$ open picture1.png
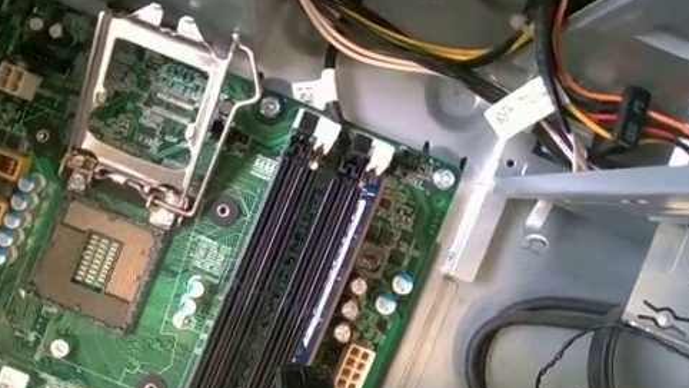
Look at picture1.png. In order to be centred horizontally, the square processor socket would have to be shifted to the right.
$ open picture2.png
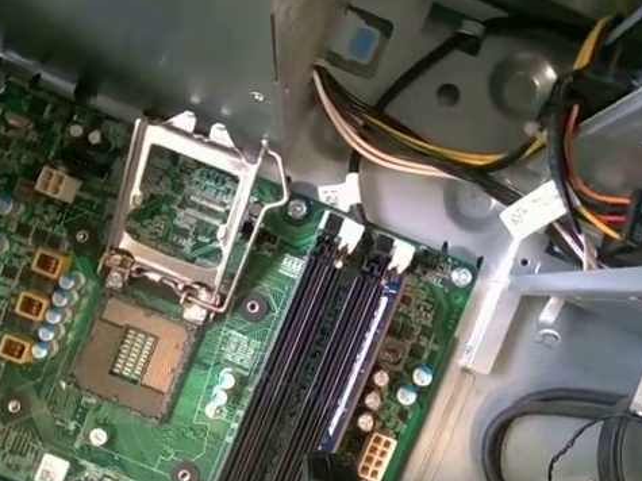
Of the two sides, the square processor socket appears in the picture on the left.
